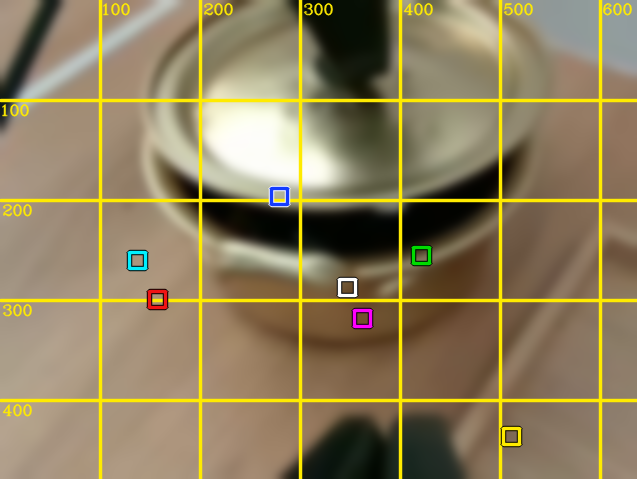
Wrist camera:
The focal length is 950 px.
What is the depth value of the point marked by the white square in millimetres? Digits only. 352
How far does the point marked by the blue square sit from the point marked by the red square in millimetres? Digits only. 120
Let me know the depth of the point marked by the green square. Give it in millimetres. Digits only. 356
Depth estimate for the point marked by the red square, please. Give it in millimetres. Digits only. 445
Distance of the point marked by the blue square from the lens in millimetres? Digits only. 348
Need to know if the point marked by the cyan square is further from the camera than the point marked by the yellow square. Yes
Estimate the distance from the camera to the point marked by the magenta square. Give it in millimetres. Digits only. 392
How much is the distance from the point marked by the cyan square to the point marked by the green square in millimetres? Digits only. 161
